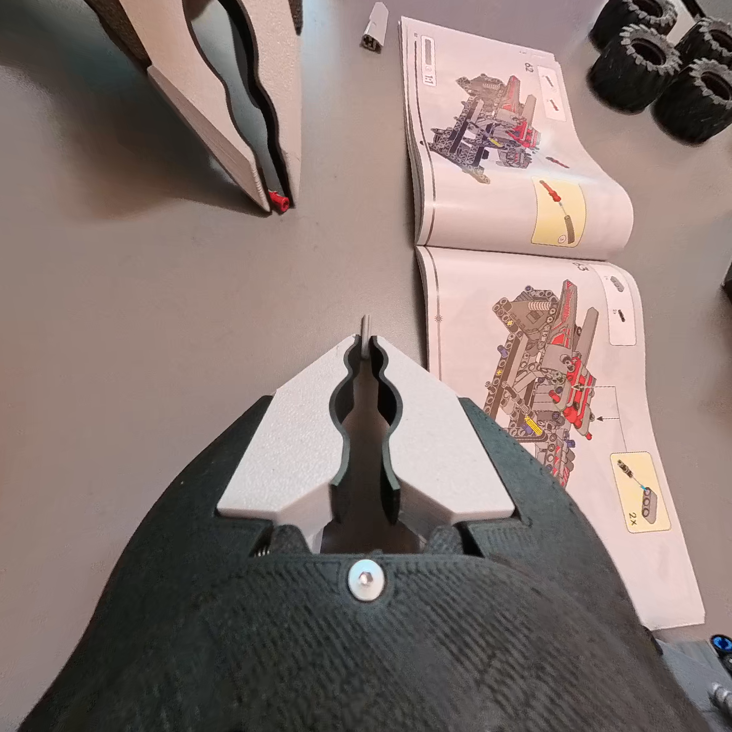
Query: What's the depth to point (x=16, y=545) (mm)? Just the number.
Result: 112
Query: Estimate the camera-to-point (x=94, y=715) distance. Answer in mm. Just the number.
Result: 37
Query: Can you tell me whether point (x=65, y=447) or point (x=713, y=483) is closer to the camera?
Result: point (x=65, y=447)
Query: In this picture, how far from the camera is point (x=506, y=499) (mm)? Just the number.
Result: 66
